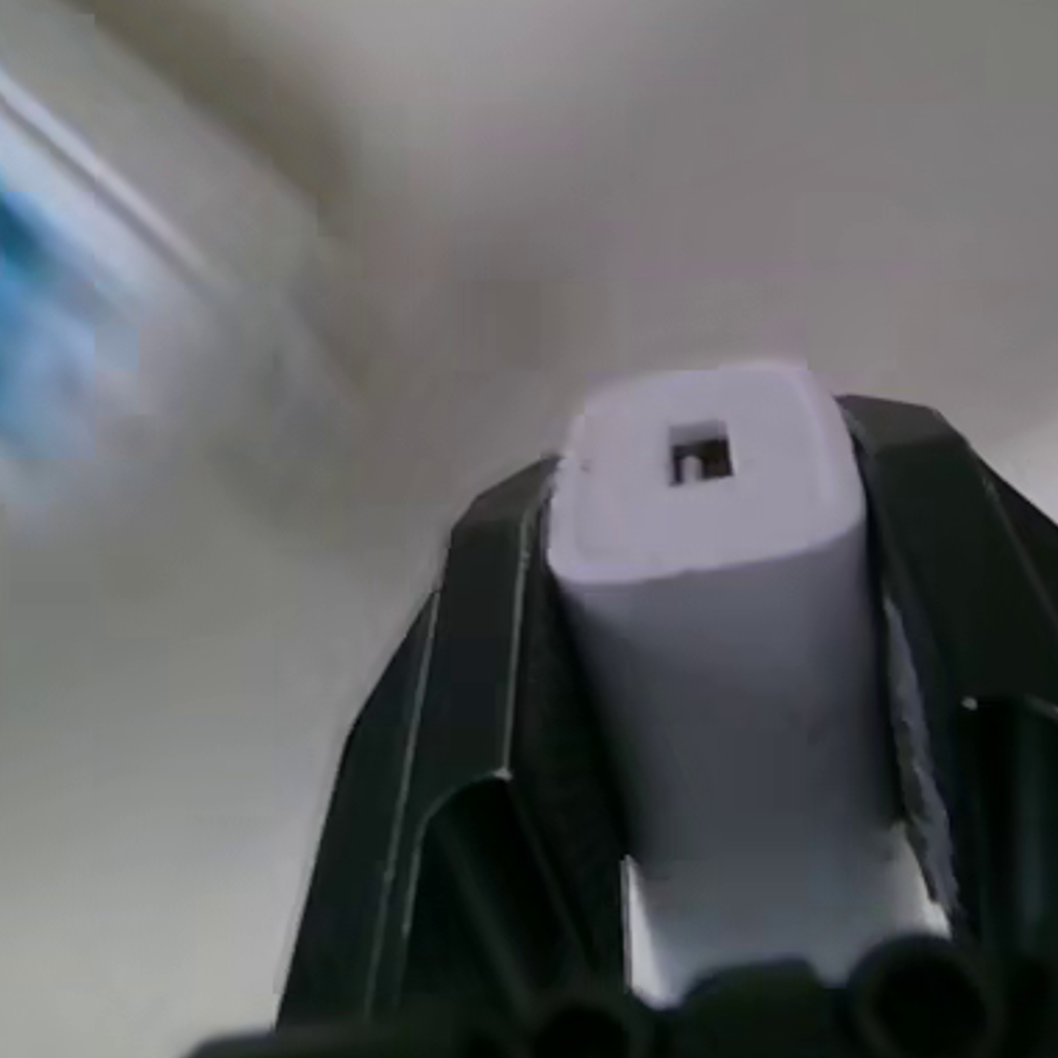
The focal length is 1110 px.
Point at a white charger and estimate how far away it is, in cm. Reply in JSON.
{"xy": [711, 586], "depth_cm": 7.1}
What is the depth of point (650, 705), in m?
0.07
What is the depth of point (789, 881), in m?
0.08
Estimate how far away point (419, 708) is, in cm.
6.5
